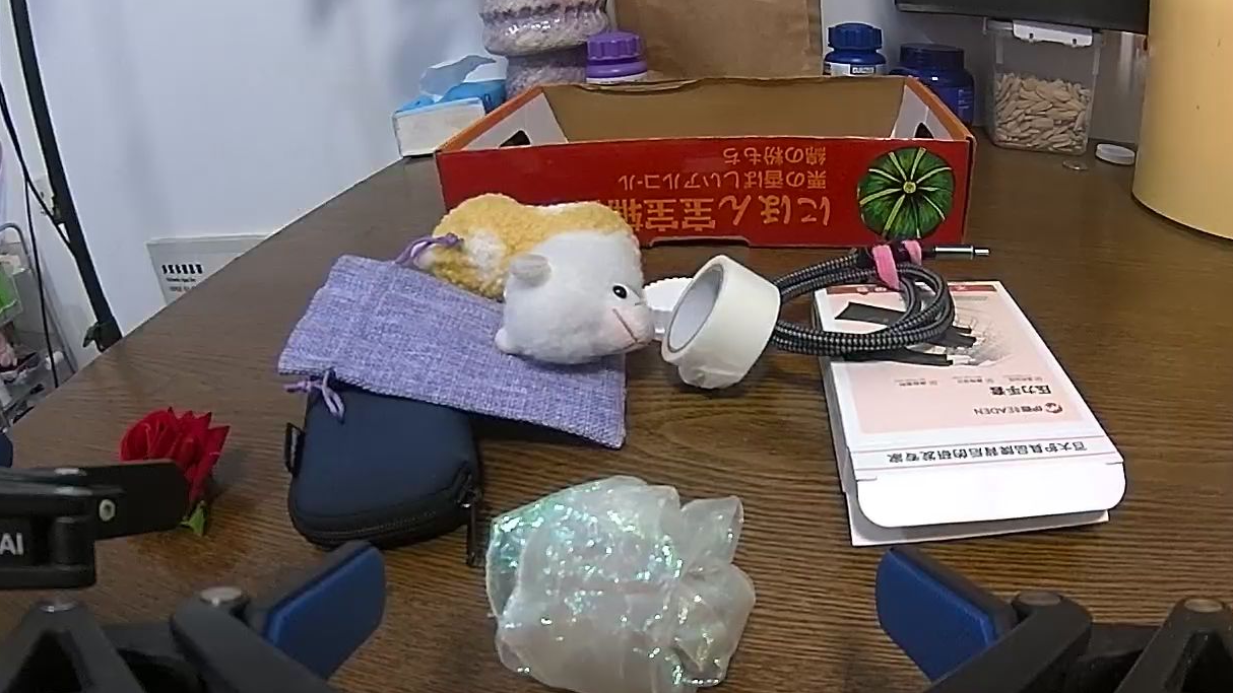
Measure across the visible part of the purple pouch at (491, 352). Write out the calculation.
Actual size ≈ 14.1 cm
Edges: (305, 311), (625, 382)
Size in pixels = √((625 − 305)² + (382 − 311)²) = 328 px
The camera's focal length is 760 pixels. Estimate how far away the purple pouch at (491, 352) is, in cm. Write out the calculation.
Depth = focal length × actual size / size in pixels = 760 × 14.1 / 328 = 32.7 cm
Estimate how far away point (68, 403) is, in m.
0.374
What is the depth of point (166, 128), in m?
1.054
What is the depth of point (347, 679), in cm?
20.5
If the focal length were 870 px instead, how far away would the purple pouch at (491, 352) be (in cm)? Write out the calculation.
Depth = focal length × actual size / size in pixels = 870 × 14.1 / 328 = 37.4 cm
